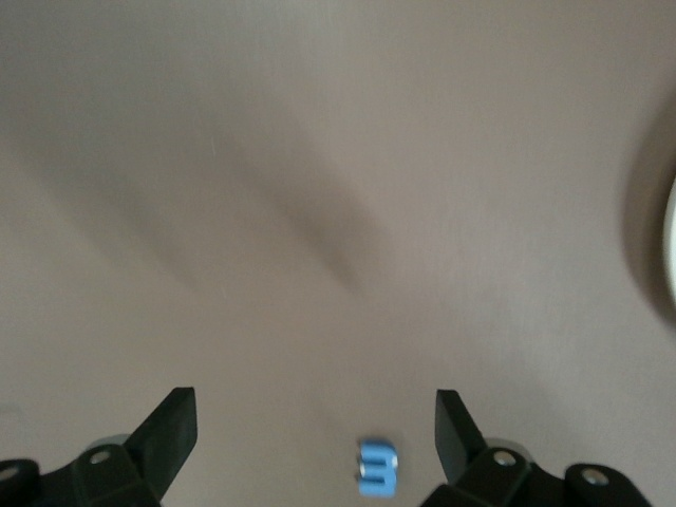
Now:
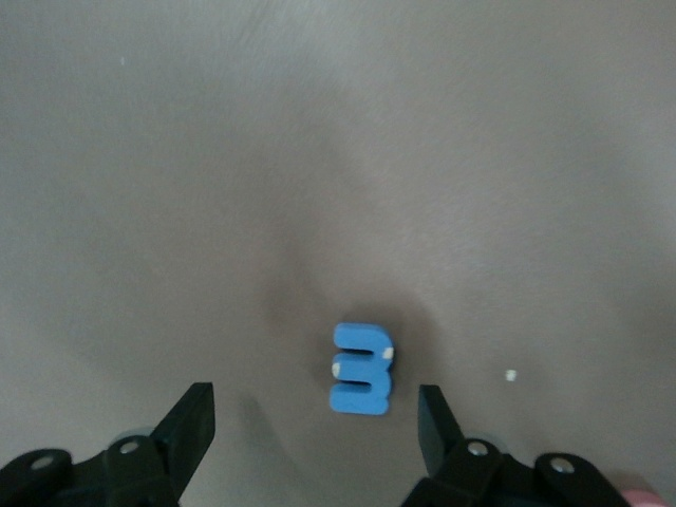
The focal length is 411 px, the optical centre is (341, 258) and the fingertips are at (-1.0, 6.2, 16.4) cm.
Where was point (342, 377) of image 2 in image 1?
[367, 477]
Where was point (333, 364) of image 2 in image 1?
[361, 470]
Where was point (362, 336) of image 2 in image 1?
[378, 452]
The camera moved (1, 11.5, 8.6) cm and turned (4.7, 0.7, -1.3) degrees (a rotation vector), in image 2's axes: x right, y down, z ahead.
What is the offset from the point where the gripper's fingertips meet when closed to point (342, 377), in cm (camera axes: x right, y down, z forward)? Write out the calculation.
In image 1: (367, 477)
Lens distortion: small
Corrected for the turn = (367, 477) rotated by (-4.7, -0.7, 1.3) degrees = (358, 523)
Disparity in y = 523 − 377 = 146 px
Pixels from centre = 523 − 258 = 265 px
Depth = (focal length × move down − pixels from centre × move ahead) ÷ disparity = (411 × 11.5 − 265 × 8.6) ÷ 146 = (4726.5 − 2279) ÷ 146 = 2447.5 ÷ 146 = 16.8 cm
Right of the camera = (x − centre x) × depth ÷ focal length = (342 − 341) × 16.8 ÷ 411 = 0.0 cm
Down from the camera = (y − centre y) × depth ÷ focal length = (377 − 258) × 16.8 ÷ 411 = 4.9 cm
Offset = (right, down, depth) − fingertips = (0.0, 4.9, 16.8) − (-1.0, 6.2, 16.4) = (1.0, -1.3, 0.4) cm
Between the fingers? maybe
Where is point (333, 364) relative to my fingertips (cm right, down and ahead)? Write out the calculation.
In image 1: (361, 470)
Lens distortion: small
Corrected for the turn = (361, 470) rotated by (-4.7, -0.7, 1.3) degrees = (351, 515)
Disparity in y = 515 − 364 = 151 px
Pixels from centre = 515 − 258 = 257 px
Depth = (focal length × move down − pixels from centre × move ahead) ÷ disparity = (411 × 11.5 − 257 × 8.6) ÷ 151 = (4726.5 − 2210.2) ÷ 151 = 2516.3 ÷ 151 = 16.7 cm
Right of the camera = (x − centre x) × depth ÷ focal length = (333 − 341) × 16.7 ÷ 411 = -0.3 cm
Down from the camera = (y − centre y) × depth ÷ focal length = (364 − 258) × 16.7 ÷ 411 = 4.3 cm
Offset = (right, down, depth) − fingertips = (-0.3, 4.3, 16.7) − (-1.0, 6.2, 16.4) = (0.7, -1.9, 0.3) cm
Between the fingers? no
